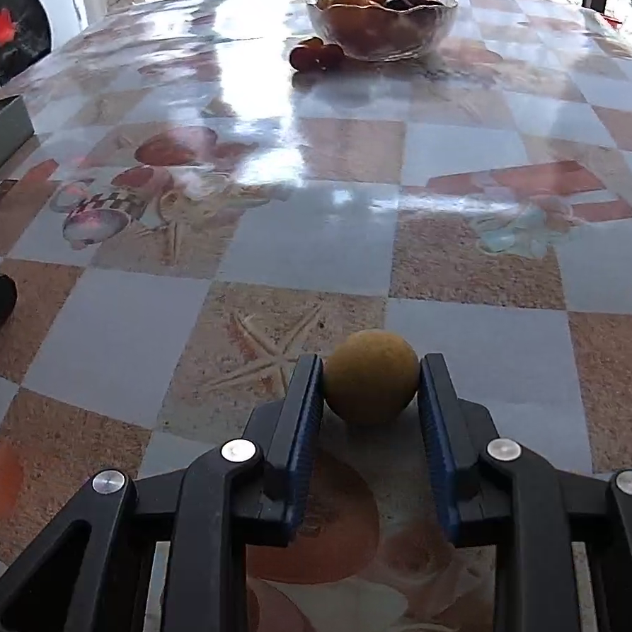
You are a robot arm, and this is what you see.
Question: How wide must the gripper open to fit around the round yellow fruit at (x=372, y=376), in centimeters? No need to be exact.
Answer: 3

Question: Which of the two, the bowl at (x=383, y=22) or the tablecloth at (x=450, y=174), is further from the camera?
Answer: bowl

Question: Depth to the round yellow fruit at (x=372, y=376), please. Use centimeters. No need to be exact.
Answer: 11

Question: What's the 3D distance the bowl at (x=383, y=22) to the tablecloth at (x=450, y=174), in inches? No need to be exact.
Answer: 6

